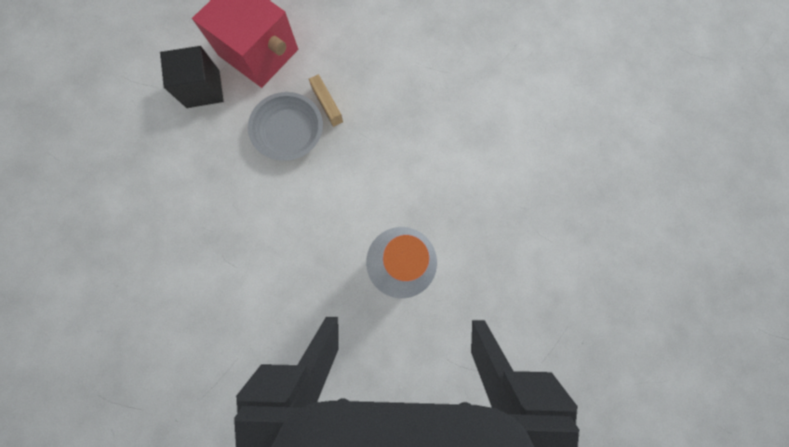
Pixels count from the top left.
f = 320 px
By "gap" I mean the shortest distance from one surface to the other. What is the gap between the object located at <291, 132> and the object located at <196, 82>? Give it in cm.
4.3
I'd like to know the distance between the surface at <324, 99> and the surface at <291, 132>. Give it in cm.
5.3
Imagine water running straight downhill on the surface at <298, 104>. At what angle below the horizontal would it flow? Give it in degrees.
48
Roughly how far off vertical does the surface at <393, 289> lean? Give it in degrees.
27
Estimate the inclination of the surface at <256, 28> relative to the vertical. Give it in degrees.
90
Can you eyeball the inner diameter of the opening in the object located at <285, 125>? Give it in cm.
7.3
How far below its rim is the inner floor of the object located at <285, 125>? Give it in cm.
1.2
